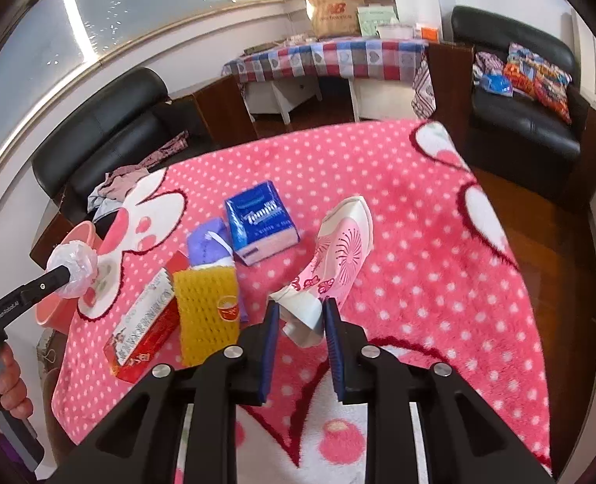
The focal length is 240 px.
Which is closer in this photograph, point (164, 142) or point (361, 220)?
point (361, 220)

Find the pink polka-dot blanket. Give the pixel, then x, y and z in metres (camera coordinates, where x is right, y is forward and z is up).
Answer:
[417,221], at (0.104, 0.191, 0.018)

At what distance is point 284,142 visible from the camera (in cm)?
29.8

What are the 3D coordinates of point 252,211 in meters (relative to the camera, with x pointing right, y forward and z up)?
(-0.041, 0.210, 0.027)

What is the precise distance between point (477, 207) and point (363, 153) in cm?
13.9

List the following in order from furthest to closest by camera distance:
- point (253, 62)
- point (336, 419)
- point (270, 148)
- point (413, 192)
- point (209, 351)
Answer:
point (253, 62) → point (270, 148) → point (413, 192) → point (209, 351) → point (336, 419)

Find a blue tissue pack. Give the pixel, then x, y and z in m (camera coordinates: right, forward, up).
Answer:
(261, 221), at (-0.031, 0.200, 0.017)

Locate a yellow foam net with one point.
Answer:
(206, 311)

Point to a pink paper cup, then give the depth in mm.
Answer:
(335, 260), 127 mm

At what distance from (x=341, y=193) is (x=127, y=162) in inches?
42.05

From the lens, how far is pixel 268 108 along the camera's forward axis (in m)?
1.47

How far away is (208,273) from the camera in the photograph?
0.529 feet

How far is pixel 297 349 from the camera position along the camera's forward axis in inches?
6.12

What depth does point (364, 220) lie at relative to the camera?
149mm

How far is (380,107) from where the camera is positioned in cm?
103.4

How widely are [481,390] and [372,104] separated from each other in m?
1.28

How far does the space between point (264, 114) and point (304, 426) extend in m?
1.89

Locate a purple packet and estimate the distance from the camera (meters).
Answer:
(206, 245), 0.192 meters

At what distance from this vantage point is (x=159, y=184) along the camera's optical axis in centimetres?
34.5

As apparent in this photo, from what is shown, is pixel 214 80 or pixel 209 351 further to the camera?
pixel 214 80

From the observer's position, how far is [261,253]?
0.665 ft

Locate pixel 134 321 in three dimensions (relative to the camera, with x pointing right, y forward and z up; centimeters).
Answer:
(-14.6, 17.1, -7.1)
